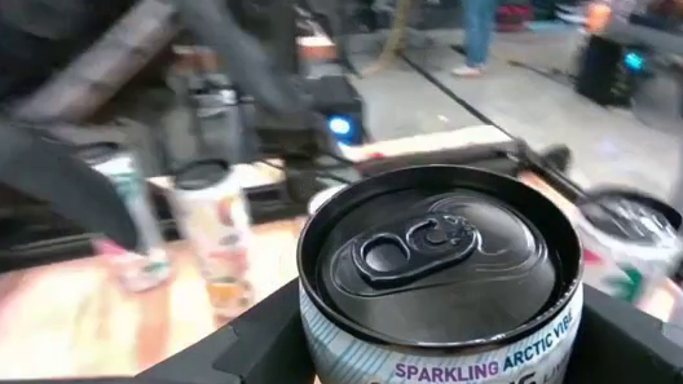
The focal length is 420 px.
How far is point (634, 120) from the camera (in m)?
3.131
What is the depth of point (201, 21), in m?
0.140
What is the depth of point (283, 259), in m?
0.514
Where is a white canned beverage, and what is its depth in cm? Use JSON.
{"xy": [210, 197], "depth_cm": 35.4}
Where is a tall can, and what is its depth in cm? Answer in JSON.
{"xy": [439, 251], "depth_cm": 8.1}
